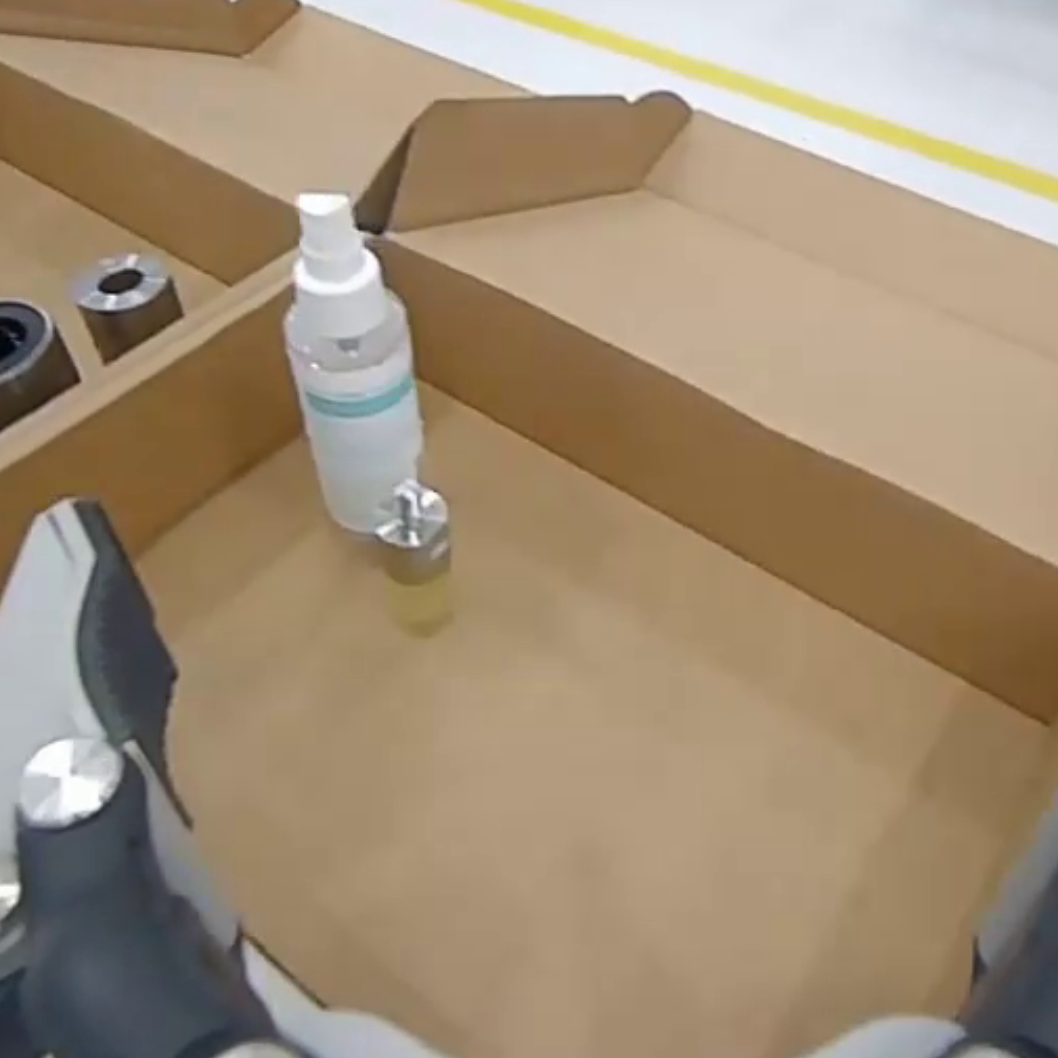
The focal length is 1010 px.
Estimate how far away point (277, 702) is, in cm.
33.9
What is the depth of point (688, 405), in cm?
37.0
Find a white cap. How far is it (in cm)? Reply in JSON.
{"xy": [334, 279], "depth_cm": 31.3}
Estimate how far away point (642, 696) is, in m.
0.35
